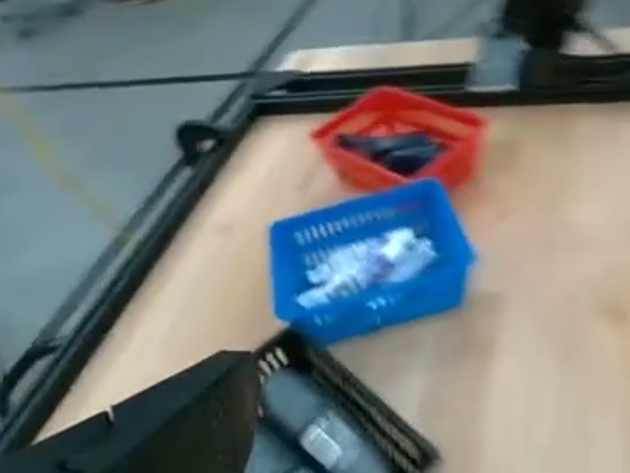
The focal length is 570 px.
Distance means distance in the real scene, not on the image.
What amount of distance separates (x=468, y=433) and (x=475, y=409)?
1.9 centimetres

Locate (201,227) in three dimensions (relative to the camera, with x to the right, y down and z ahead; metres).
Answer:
(-0.117, -0.008, 0.623)

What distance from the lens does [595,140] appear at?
21.61 inches

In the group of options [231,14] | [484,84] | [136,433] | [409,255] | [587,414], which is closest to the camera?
[136,433]

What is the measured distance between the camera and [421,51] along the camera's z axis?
781 mm

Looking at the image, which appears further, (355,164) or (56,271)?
(56,271)

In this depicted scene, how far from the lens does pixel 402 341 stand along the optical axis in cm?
43.7

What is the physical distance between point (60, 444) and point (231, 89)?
2.918 meters

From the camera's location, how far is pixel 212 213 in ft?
2.089

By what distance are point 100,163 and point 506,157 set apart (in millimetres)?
2400

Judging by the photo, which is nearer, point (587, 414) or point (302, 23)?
point (587, 414)

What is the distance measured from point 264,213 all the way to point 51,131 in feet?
9.102

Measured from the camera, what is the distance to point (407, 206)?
495 mm

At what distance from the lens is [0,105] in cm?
347.0

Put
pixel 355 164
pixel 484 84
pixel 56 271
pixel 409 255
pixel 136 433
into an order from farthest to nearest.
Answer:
1. pixel 56 271
2. pixel 484 84
3. pixel 355 164
4. pixel 409 255
5. pixel 136 433

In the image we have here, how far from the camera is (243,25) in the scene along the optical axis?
3.424 meters

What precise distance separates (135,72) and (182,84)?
1.339ft

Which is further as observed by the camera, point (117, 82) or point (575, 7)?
point (117, 82)

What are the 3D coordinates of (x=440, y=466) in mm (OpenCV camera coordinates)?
(82, 151, 355)

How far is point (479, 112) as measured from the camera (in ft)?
2.096

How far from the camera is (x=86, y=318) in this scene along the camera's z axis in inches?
21.45

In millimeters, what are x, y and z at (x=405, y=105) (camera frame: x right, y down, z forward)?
(99, -140, 604)

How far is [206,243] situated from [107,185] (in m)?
2.061
